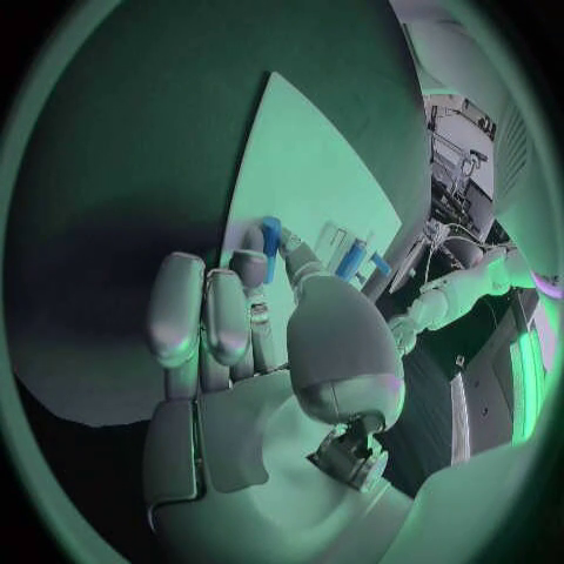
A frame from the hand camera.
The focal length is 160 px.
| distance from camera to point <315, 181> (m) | 0.129 |
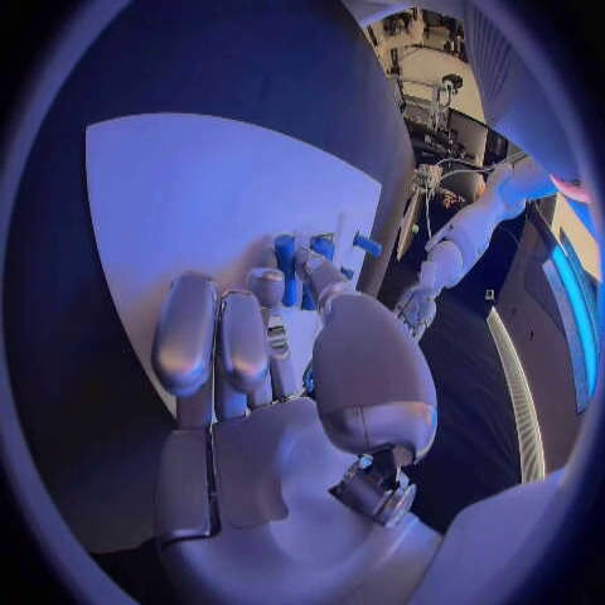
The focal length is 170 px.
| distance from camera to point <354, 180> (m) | 0.208 |
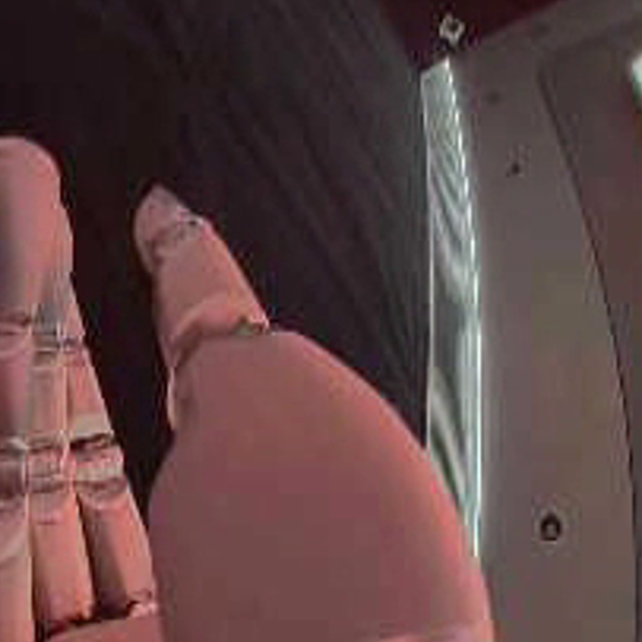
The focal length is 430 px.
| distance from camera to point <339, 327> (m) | 1.327 |
